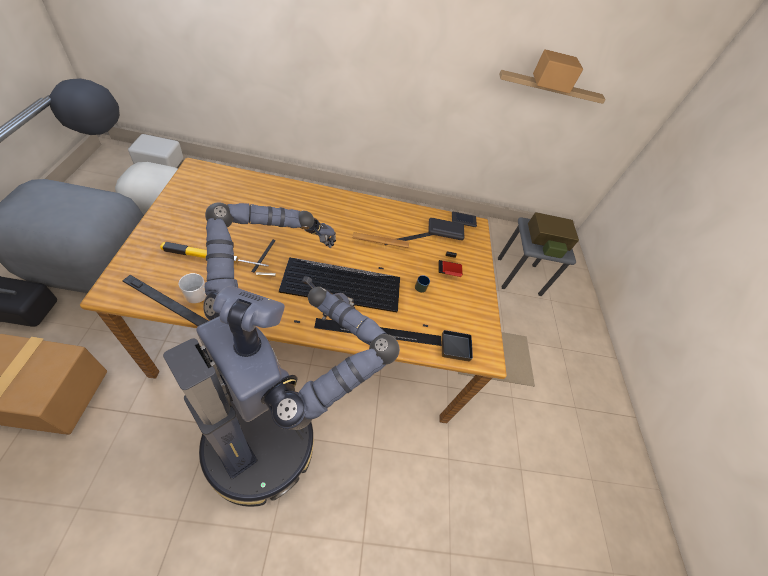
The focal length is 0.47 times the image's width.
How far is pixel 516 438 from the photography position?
7.660 feet

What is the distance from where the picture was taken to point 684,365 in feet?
7.518

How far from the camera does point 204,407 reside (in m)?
1.097

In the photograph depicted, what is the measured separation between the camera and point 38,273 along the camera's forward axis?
7.012 feet

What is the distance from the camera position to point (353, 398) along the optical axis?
2.301 meters

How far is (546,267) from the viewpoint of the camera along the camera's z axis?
3323mm

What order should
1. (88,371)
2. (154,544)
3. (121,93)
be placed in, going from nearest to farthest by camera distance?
(154,544) → (88,371) → (121,93)

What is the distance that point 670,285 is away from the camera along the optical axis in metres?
2.497

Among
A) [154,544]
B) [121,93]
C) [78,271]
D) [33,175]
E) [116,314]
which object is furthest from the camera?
[121,93]

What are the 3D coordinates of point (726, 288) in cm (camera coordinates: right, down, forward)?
(194.3, 0.3, 212.2)

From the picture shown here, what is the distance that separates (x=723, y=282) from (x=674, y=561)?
5.205 ft

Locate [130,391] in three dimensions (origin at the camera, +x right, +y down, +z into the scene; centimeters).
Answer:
(-142.0, 58.0, 209.6)

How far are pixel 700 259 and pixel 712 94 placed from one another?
3.648ft

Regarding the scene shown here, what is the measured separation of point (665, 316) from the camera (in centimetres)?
249.2

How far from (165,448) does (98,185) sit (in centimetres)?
222.6

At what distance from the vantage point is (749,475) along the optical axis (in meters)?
1.841

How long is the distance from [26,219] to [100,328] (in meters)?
0.698

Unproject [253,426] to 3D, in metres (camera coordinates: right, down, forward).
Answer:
(-0.648, 0.688, 1.858)

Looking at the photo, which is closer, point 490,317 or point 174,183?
point 490,317

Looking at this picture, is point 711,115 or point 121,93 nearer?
point 711,115

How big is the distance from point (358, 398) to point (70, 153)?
2947 millimetres

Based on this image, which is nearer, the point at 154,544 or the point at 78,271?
the point at 154,544

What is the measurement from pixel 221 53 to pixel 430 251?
2153 millimetres
